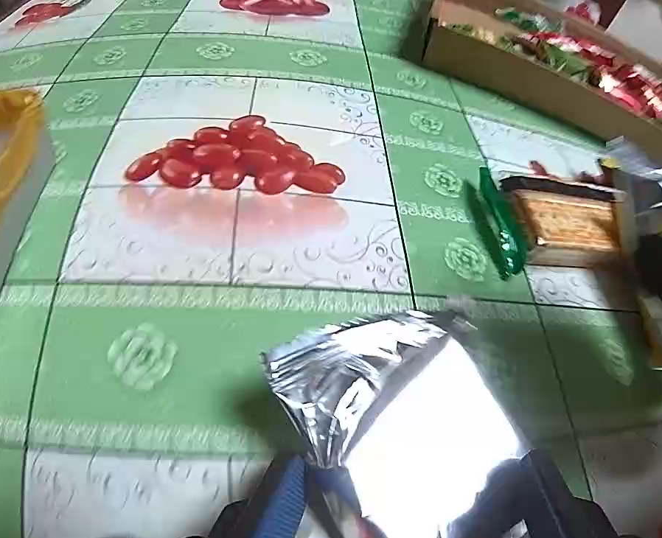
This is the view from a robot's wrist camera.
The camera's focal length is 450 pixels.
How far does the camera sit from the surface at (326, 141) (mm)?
Somewhere near 218mm.
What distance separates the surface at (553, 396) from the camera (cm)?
The camera is 15.6cm from the surface at (553, 396).
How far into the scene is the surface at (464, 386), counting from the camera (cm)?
That's 11.4cm.
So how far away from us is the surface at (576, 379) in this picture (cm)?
I'd estimate 16.3cm.
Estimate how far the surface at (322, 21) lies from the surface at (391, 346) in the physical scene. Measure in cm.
28.8cm
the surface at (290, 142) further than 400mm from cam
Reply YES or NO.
NO
